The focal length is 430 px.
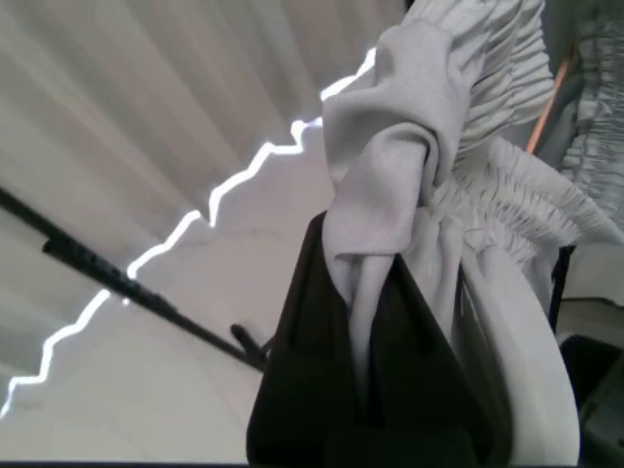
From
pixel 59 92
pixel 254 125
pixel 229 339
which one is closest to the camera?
pixel 59 92

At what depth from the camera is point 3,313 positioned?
4.267ft

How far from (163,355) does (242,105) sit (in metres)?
0.856

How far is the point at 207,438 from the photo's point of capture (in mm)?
1128

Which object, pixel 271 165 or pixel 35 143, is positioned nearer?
pixel 35 143

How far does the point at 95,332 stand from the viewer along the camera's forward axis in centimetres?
143.4

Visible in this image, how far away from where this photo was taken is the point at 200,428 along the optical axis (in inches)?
45.18

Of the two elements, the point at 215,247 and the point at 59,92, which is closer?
the point at 59,92

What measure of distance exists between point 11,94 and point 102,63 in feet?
0.751

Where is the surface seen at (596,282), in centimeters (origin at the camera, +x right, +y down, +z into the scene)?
(68.8, 11.8, 102.6)

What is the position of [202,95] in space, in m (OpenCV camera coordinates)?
(-0.346, -0.435, 1.320)

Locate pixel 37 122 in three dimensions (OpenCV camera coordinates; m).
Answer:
(-0.714, -0.289, 1.078)

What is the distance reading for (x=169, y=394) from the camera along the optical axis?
48.46 inches

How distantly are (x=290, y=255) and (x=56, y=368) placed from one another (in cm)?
89.0

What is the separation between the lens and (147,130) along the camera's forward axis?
1.279 metres

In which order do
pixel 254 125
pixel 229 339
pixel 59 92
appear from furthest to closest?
1. pixel 254 125
2. pixel 229 339
3. pixel 59 92

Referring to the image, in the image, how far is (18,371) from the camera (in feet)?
4.537

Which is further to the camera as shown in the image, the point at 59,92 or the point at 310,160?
the point at 310,160

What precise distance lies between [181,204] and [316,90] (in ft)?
2.154

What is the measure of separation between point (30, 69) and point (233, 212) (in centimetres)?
72.4

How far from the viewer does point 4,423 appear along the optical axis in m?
1.357

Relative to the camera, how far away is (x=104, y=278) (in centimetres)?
65.3

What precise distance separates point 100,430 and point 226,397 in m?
0.418
